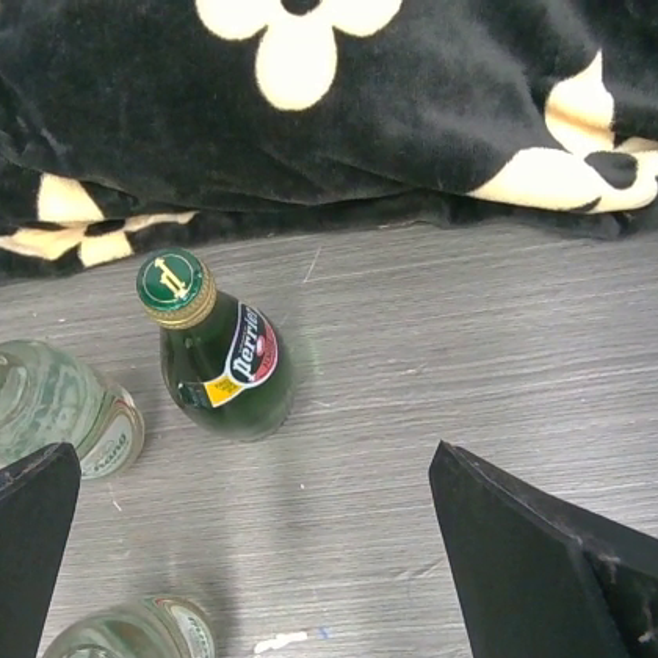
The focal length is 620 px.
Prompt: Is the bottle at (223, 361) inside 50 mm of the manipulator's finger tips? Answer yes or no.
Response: No.

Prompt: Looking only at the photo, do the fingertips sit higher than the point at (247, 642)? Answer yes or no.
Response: Yes.

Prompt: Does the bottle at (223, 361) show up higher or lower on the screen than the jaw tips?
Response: Higher.

